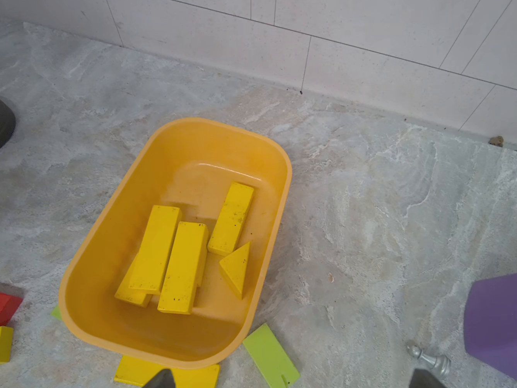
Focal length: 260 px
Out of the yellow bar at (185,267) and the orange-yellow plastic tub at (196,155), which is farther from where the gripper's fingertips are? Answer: the orange-yellow plastic tub
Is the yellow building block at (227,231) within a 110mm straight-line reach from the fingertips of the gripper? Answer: no
